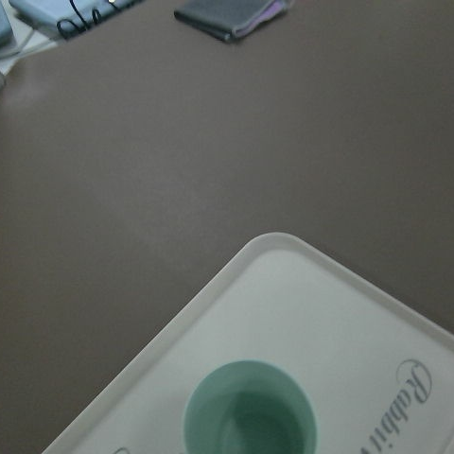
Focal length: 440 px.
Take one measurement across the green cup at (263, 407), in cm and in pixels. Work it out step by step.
Physical size ≈ 7.6 cm
Endpoints: (186, 407), (310, 407)
Size in the image = 310 − 186 = 124 px
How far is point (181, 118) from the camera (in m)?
0.514
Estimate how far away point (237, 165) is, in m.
0.465
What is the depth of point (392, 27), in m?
0.581
